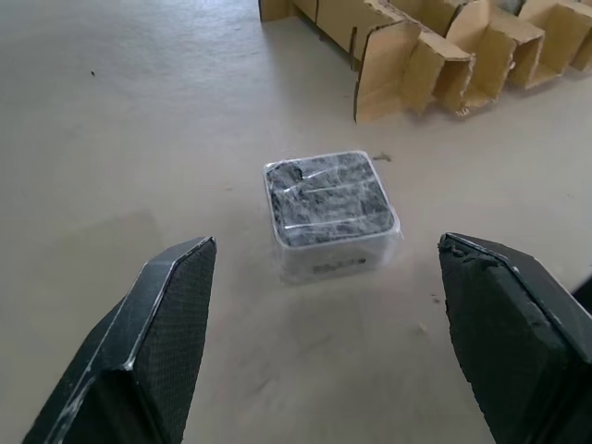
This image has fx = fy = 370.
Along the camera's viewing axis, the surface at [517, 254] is 8 cm out.
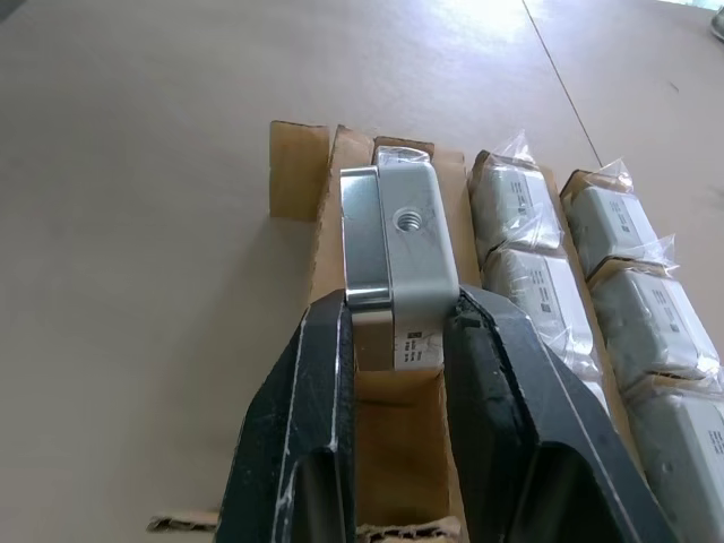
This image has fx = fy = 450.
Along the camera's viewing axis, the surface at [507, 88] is 32 cm out.
